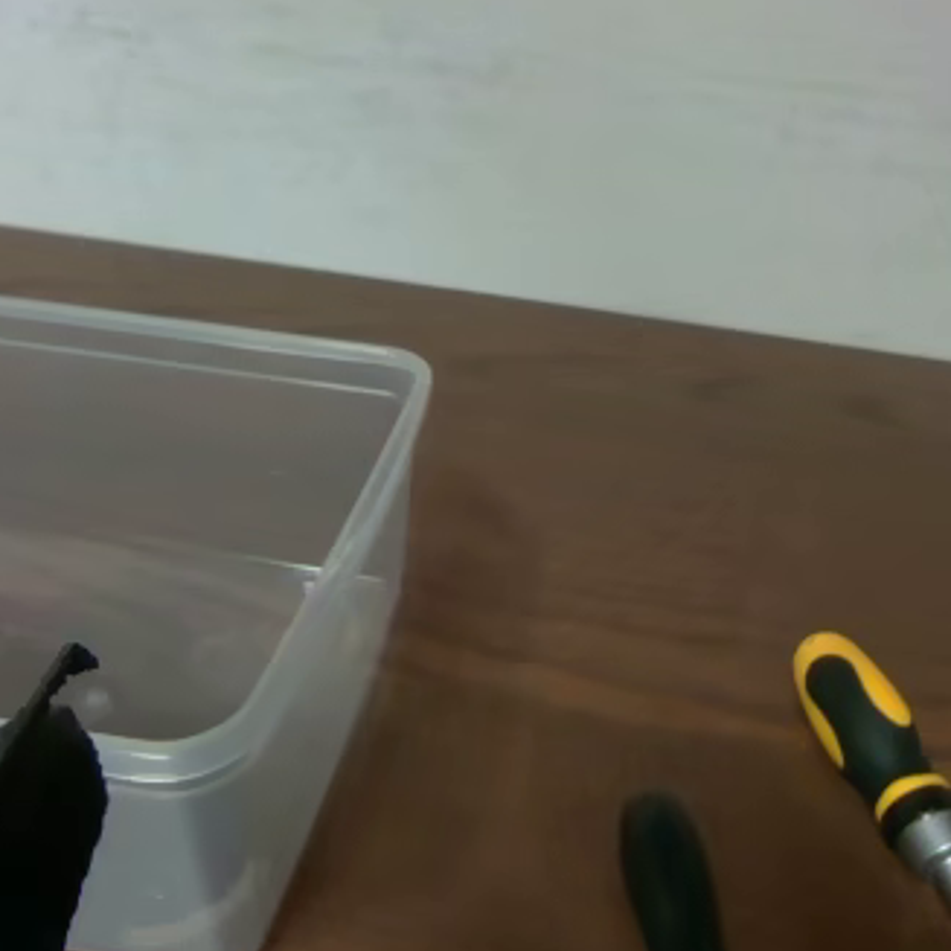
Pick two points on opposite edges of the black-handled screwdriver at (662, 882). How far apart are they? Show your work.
Actual size ≈ 2.5 cm
Endpoints: (627, 890), (709, 873)
Size in the image = √((709 − 627)² + (890 − 873)²) = 84 px
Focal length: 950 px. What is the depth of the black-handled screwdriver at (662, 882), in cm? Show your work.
Depth = focal length × actual size / size in the image = 950 × 2.5 / 84 = 28.3 cm
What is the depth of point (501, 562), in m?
0.394
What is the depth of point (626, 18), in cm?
51.6
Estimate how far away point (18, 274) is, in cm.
59.5
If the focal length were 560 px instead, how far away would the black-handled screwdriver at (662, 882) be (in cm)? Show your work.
Depth = focal length × actual size / size in the image = 560 × 2.5 / 84 = 16.7 cm
